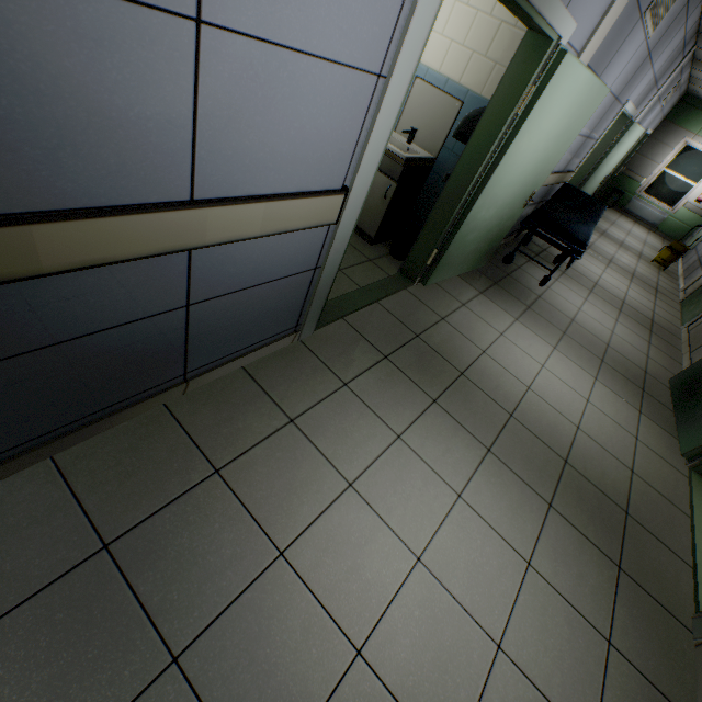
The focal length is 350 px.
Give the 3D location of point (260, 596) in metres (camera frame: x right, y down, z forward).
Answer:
(-0.38, 1.03, 1.47)

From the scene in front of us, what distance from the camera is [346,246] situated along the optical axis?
2.14 m

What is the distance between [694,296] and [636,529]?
6.37m

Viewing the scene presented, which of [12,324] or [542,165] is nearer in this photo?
[12,324]

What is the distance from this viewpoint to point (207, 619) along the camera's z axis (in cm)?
137

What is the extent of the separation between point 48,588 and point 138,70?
1.71 meters

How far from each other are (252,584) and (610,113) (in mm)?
7023

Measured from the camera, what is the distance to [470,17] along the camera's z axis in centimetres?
310

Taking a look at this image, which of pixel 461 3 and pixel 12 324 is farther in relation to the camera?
pixel 461 3

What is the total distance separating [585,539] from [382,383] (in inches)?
64.3

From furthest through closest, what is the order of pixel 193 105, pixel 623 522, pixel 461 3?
pixel 461 3 > pixel 623 522 > pixel 193 105

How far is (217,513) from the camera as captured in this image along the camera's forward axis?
162cm

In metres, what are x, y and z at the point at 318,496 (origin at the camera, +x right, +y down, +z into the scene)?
(-0.17, 0.76, 1.84)

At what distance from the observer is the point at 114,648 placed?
1.23 metres

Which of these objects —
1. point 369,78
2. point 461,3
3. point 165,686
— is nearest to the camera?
point 165,686

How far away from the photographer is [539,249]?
612cm

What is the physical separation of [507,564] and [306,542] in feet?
3.77

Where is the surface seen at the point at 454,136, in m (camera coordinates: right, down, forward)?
(0.90, -1.86, 3.05)

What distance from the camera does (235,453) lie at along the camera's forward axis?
1.84m

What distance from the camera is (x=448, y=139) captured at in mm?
3576

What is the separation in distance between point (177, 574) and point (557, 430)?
285 centimetres

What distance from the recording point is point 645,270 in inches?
308
